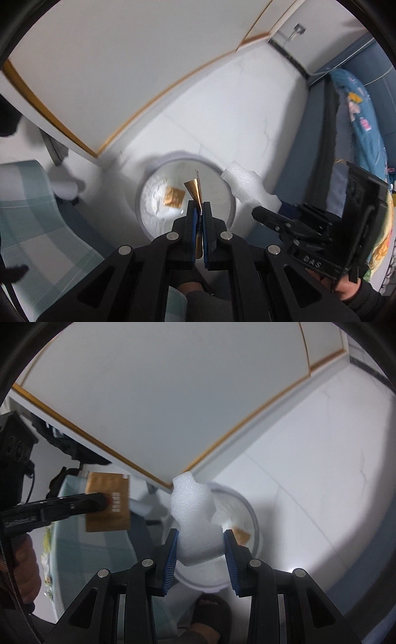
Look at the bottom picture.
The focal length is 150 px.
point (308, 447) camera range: 43.0 centimeters
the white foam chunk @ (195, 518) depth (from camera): 12.2 centimeters
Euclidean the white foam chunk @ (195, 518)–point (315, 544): 42.2 centimeters
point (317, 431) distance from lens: 42.1 centimeters
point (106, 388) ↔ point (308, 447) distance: 61.3 centimeters
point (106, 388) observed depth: 19.8 centimeters
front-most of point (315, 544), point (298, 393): point (315, 544)
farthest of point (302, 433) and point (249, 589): point (302, 433)
